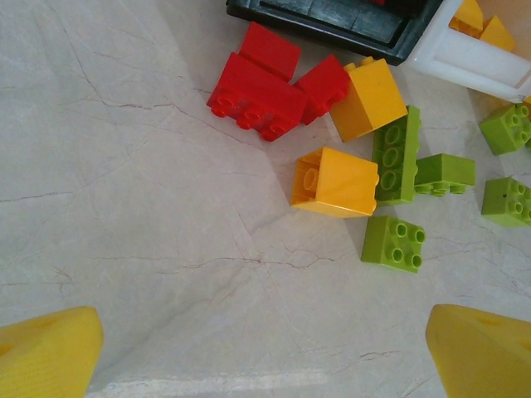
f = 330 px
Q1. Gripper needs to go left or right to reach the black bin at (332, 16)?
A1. right

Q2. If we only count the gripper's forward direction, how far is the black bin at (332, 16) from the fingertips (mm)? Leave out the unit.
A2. 146

